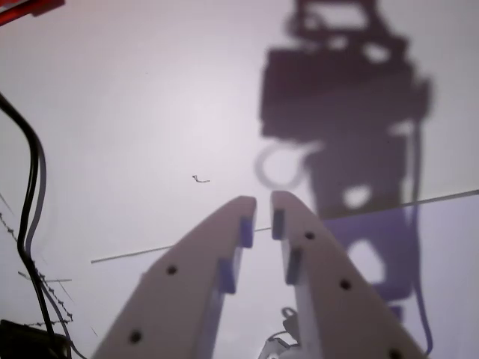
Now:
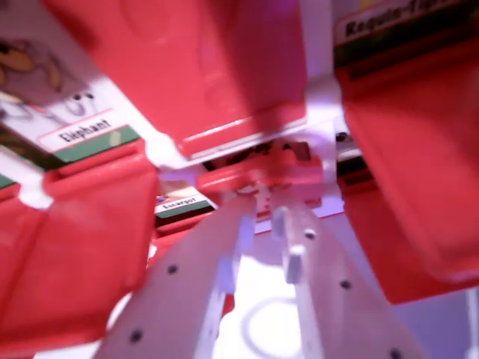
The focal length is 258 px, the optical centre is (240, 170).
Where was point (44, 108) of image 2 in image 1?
out of view
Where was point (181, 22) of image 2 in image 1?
out of view
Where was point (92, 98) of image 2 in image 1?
out of view
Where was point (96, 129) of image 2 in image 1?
out of view
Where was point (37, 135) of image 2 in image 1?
out of view
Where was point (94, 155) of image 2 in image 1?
out of view
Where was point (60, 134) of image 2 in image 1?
out of view
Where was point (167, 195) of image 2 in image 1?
out of view
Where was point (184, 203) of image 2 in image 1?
out of view
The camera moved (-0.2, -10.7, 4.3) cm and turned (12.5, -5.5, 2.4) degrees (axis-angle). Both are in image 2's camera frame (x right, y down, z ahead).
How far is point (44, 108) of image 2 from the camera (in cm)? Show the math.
In image 1: out of view, so can't triangulate
Depth ≈ 4.8 cm
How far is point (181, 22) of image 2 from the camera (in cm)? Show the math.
In image 1: out of view, so can't triangulate
Depth ≈ 3.2 cm
